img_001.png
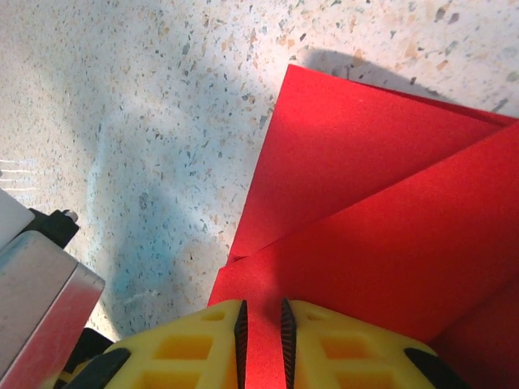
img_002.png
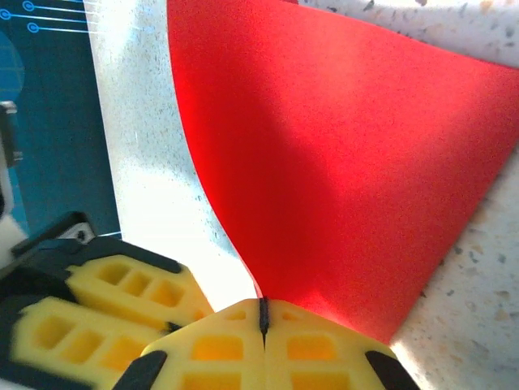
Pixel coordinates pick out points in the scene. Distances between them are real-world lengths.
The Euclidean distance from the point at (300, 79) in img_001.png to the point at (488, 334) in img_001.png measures 7cm.
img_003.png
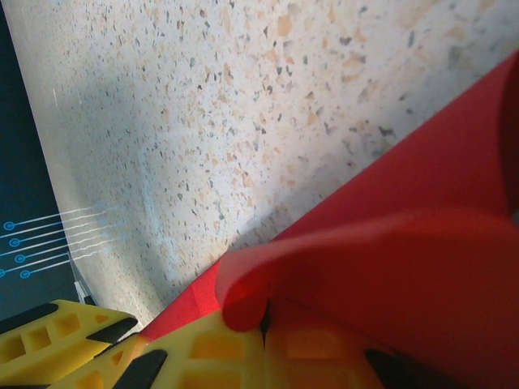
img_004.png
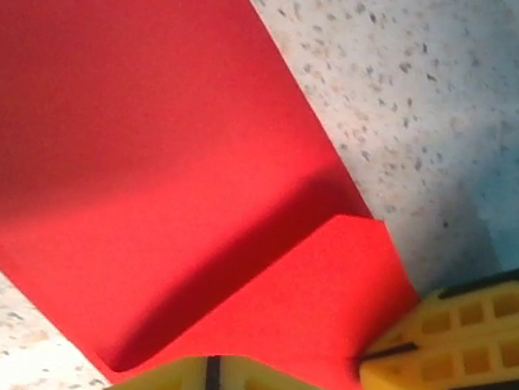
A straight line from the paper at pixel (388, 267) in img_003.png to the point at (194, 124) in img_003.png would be 8cm long.
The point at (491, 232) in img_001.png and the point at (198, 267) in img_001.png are 10cm apart.
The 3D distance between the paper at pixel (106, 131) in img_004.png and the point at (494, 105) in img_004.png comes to 15cm.
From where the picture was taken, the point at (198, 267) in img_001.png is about 13cm away.
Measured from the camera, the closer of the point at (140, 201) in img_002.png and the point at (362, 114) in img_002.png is the point at (362, 114) in img_002.png.
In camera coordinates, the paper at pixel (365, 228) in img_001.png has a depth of 8cm.
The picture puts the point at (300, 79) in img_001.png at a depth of 9cm.
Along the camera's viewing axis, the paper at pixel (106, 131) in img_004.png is 14cm out.
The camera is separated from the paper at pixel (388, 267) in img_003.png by 6cm.
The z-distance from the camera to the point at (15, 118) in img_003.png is 59cm.
